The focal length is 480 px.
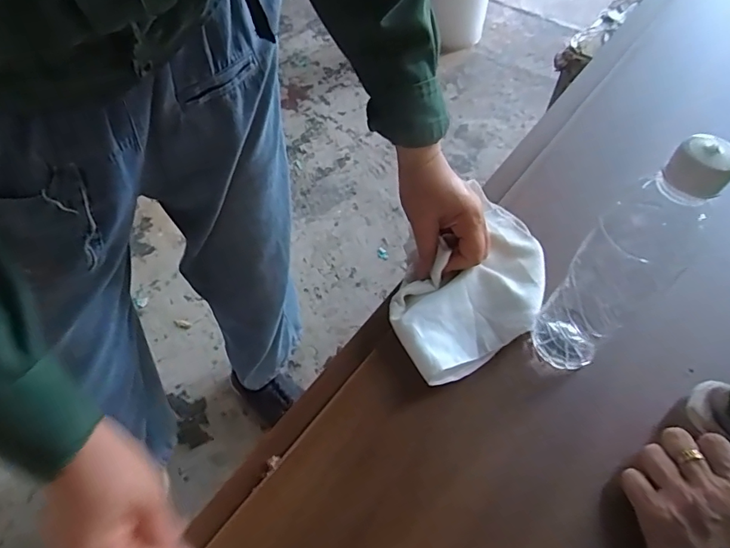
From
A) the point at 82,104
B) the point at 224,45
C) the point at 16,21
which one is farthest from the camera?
the point at 224,45

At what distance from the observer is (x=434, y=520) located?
1.282 feet

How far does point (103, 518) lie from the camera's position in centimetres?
29.4

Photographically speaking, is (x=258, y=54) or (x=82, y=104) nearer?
(x=82, y=104)

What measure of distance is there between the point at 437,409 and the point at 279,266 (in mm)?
354

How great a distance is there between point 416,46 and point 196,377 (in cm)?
93.5

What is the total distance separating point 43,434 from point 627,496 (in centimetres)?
40.2

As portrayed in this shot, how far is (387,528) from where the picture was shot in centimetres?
38.7

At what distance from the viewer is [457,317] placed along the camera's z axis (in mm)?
445

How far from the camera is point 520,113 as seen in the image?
62.37 inches

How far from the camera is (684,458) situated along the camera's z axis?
35.2cm

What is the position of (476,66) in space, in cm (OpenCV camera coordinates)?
(41.8, -77.6, 179.1)

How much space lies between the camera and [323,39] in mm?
1788

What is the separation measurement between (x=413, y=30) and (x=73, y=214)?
0.331 m

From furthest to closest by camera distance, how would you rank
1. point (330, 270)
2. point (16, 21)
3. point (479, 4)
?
point (479, 4)
point (330, 270)
point (16, 21)

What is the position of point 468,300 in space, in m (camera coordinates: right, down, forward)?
(0.098, 0.025, 0.453)

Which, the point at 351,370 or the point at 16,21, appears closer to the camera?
the point at 16,21

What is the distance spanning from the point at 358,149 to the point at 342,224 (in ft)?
0.977

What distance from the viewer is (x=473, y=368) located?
42.6 centimetres

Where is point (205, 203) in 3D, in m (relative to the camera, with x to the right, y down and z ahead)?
(-0.192, -0.084, 0.567)

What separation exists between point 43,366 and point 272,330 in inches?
18.52

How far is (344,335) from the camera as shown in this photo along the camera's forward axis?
115.8 cm

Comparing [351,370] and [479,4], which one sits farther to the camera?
[479,4]
